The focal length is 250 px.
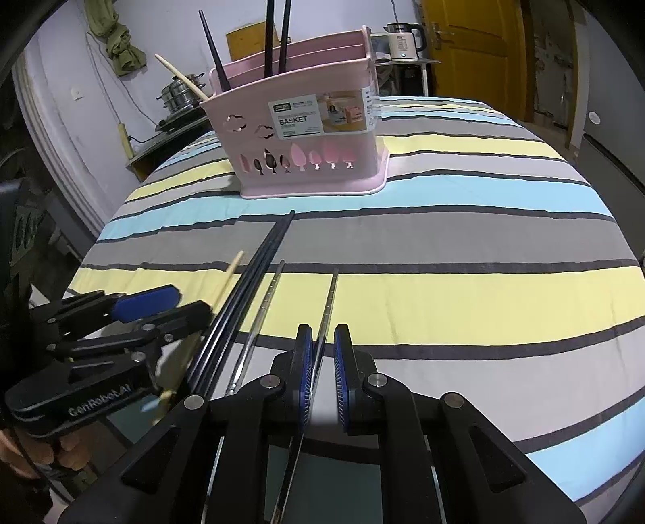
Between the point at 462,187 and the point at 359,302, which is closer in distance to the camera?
the point at 359,302

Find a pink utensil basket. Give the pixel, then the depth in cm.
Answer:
(302, 136), 17.2 cm

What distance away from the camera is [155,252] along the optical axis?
21.9cm

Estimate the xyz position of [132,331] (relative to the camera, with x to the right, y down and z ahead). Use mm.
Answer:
(-99, 32, 100)

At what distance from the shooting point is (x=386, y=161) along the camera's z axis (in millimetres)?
216

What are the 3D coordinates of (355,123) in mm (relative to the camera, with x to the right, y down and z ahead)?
(24, -104, 153)

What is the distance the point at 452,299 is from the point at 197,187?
314mm

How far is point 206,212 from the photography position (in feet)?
0.776

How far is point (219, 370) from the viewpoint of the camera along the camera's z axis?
125 mm

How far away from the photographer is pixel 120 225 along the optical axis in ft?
0.993

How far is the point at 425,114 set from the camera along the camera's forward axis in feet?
0.949

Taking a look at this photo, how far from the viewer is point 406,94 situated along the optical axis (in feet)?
4.151

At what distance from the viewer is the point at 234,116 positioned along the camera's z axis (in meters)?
0.167

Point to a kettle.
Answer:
(403, 40)

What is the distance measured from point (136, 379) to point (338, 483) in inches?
3.73

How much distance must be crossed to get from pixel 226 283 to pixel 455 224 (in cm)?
16.4

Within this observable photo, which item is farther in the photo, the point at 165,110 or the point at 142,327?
the point at 165,110

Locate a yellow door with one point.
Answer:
[476, 53]

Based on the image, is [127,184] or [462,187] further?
[127,184]

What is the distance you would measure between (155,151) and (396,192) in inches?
62.13

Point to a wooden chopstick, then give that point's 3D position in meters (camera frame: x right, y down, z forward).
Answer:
(229, 274), at (-0.066, 0.003, 0.171)
